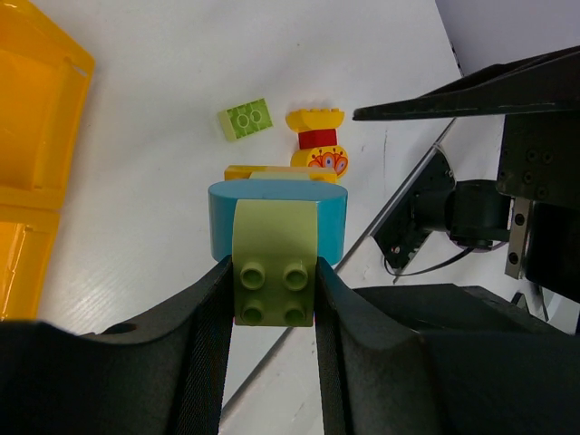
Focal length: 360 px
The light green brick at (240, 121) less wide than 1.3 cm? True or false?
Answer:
False
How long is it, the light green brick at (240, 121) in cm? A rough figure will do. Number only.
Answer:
5
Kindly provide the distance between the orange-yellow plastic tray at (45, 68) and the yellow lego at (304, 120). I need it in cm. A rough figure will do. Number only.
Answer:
24
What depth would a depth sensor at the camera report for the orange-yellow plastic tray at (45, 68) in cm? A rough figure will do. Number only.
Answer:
26
